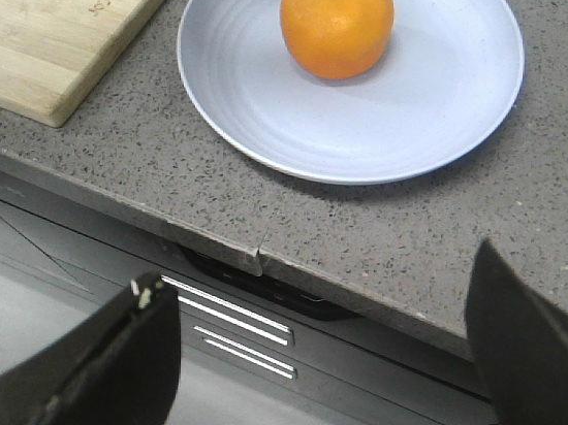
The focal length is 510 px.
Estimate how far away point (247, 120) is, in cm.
33.0
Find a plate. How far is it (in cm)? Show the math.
Pixel: (442, 87)
Edge pixels: (178, 57), (523, 57)
Size in the image = 523 - 178 = 345 px
Real size ~ 22.2 cm
Depth = focal length * real size / size in the image = 510 * 22.2 / 345 = 32.8 cm
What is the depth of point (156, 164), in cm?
32.2
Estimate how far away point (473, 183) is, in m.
0.317
